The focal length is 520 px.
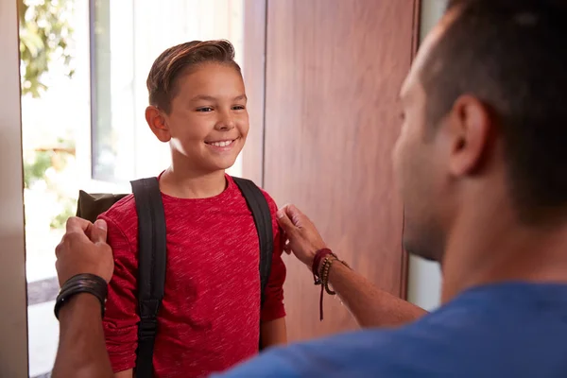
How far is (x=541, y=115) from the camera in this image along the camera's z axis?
1.59 feet

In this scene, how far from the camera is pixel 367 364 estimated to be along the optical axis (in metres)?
0.40

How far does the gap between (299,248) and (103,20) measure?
2464 mm

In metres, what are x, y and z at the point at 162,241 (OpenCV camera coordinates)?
(-0.26, 0.11, 1.11)

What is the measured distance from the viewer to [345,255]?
2.15 meters

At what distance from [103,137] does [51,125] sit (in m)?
1.04

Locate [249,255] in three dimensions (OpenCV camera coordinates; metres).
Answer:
(-0.08, 0.16, 1.23)

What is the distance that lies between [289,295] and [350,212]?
54 centimetres

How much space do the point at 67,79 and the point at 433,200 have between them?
2.24 metres

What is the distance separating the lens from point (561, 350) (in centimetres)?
39

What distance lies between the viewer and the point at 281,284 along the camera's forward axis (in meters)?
1.34

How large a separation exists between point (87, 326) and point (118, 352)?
192mm

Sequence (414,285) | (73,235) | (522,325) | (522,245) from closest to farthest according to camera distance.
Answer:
(522,325) → (522,245) → (73,235) → (414,285)

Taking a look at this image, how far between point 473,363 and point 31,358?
6.63 feet

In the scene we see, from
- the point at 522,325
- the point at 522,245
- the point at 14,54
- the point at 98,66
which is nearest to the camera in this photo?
the point at 522,325

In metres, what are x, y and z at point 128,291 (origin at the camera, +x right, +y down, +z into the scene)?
(-0.32, 0.22, 1.09)

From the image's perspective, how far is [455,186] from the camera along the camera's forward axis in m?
0.56

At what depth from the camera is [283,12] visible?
2328 mm

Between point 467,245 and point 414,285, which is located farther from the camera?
point 414,285

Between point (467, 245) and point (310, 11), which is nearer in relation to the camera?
point (467, 245)

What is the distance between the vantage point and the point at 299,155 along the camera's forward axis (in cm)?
231

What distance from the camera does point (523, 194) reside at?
1.62 ft
